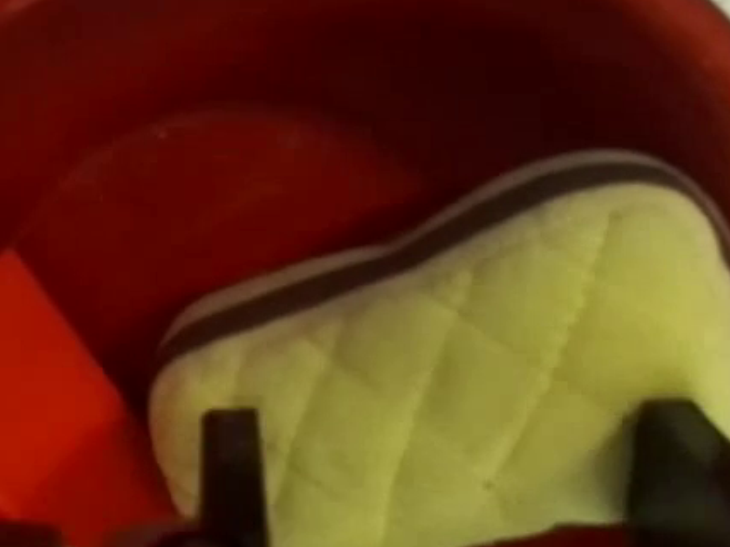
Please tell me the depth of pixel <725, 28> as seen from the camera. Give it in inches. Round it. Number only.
7
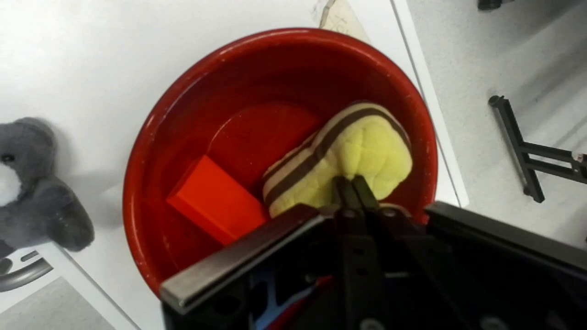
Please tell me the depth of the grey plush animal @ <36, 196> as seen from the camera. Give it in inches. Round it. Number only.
6
